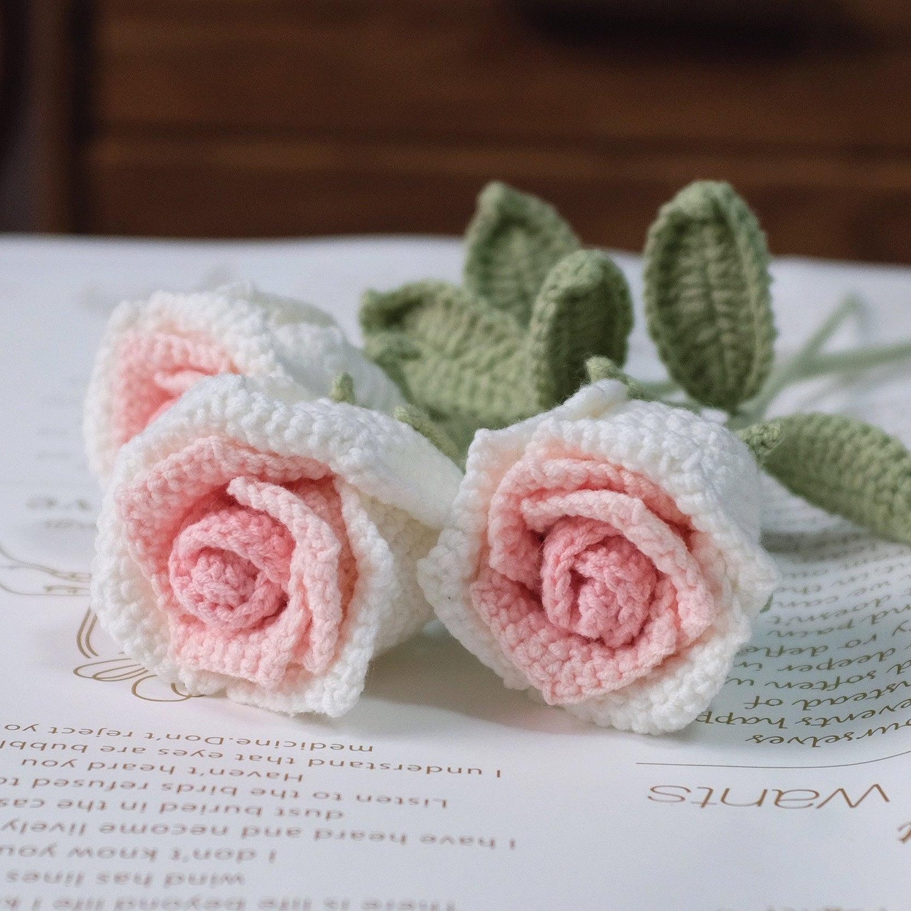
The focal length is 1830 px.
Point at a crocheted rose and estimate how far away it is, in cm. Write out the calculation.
Position in the image: (267, 542)
Endpoints: (92, 602), (458, 479)
Size in pixels = sqrt((458 - 92)^2 + (602 - 479)^2) = 386 px
Physical size: about 6.0 cm
Distance from the camera = focal length * physical size / size in pixels = 1830 * 6.0 / 386 = 28.4 cm
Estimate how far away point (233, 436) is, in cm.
28.0
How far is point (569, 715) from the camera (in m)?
0.300
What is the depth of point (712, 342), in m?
0.368
